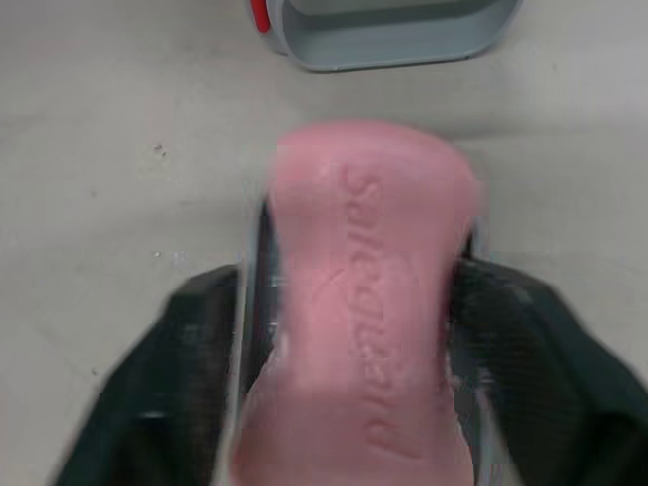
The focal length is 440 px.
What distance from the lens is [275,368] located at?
0.292 ft

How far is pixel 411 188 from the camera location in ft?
0.301

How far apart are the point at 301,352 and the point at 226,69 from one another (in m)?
0.094

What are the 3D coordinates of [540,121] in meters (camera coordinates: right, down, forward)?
(0.062, -0.035, 0.126)

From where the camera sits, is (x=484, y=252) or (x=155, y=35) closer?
(x=484, y=252)

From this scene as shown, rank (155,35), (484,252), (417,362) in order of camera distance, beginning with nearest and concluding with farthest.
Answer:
(417,362), (484,252), (155,35)

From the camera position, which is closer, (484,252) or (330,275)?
(330,275)

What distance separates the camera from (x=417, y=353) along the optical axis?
86 millimetres

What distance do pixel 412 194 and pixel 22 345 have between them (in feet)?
0.358

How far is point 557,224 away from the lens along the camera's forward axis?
117 mm

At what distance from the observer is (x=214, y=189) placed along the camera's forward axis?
0.124m

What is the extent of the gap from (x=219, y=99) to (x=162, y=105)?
0.060 feet

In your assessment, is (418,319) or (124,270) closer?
(418,319)

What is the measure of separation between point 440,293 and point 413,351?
0.014m

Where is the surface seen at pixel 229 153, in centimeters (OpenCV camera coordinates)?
(-2.8, -2.6, 12.7)

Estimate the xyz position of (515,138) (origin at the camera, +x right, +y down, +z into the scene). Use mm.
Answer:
(55, -30, 124)

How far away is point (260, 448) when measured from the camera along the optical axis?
83mm

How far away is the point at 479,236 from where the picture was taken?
0.115 m

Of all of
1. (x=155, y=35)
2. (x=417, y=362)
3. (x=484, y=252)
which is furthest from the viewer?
(x=155, y=35)

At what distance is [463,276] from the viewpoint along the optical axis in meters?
0.092

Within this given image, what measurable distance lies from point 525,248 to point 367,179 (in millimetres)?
51

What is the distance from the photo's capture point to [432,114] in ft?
0.419

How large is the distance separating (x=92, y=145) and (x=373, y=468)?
118 mm
